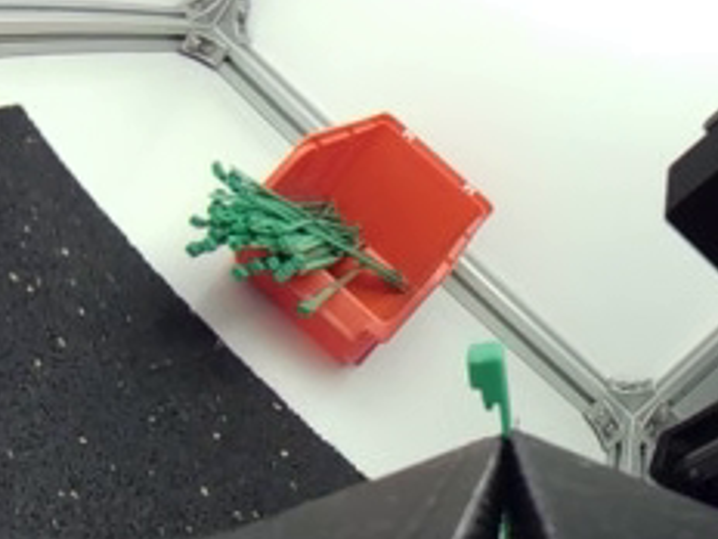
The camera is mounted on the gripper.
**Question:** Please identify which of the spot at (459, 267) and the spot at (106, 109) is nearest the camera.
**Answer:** the spot at (106, 109)

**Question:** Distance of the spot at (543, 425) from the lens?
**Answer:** 676 millimetres

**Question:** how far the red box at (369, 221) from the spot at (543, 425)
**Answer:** 268 millimetres

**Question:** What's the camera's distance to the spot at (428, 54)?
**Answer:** 758 millimetres

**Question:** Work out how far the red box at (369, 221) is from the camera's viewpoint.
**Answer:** 692 millimetres

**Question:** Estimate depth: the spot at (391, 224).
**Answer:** 686 millimetres

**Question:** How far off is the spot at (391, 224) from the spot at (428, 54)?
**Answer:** 213 millimetres

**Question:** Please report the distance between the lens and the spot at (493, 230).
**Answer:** 782 millimetres

